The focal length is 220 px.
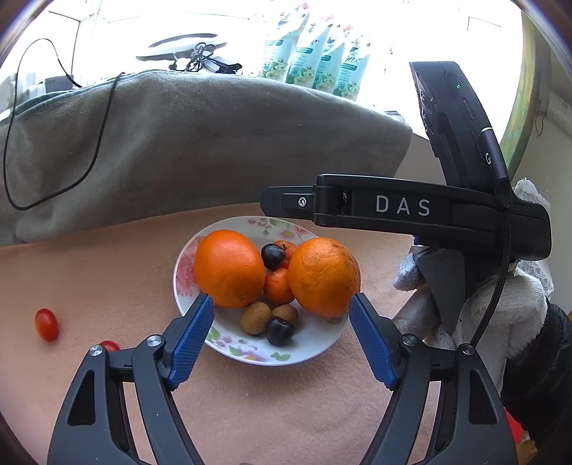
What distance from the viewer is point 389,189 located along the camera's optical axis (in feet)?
0.236

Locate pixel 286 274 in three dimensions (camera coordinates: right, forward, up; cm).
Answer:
(0.4, 19.1, -3.2)

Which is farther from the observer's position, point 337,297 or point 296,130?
point 296,130

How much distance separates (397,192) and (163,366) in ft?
0.352

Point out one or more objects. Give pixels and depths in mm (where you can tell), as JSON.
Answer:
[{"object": "black cable", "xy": [55, 194]}, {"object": "grey blanket", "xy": [178, 142], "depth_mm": 198}, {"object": "white floral plate", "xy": [228, 343], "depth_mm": 155}]

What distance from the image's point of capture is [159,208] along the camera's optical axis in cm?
24.4

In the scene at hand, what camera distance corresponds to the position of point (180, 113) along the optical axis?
17.9 cm

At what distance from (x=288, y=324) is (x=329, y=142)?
0.255 m

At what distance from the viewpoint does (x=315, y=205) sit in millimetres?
81

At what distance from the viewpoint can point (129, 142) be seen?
17.3cm

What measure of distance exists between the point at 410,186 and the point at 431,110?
0.064 metres

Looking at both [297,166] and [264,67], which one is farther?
[264,67]

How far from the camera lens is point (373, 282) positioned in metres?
0.270

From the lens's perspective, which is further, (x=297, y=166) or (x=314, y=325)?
(x=297, y=166)

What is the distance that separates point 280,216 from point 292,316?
104mm

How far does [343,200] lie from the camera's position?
0.080m

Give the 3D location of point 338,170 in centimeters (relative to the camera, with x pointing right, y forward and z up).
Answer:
(9.4, 34.6, 11.1)

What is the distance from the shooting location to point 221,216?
0.946 feet
